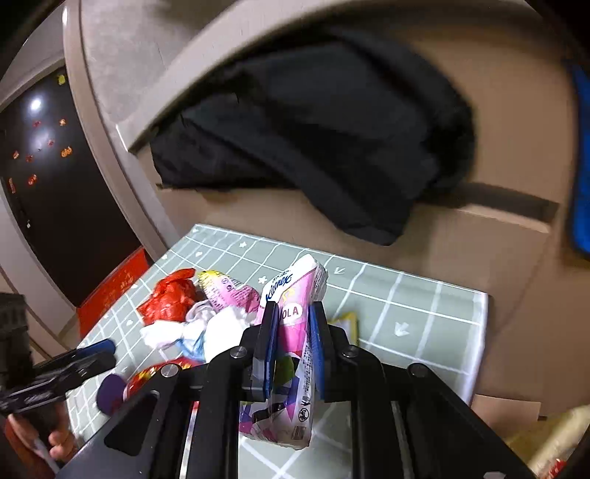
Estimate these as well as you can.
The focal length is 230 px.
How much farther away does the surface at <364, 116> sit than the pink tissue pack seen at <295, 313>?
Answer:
Approx. 2.3 cm.
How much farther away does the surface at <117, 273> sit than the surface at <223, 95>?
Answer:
Approx. 142.2 cm.
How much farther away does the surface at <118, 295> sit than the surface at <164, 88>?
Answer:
Approx. 113.9 cm.
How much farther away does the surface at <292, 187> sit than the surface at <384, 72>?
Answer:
Approx. 16.6 cm.
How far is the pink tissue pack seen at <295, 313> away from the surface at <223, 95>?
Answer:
Approx. 26.8 cm.
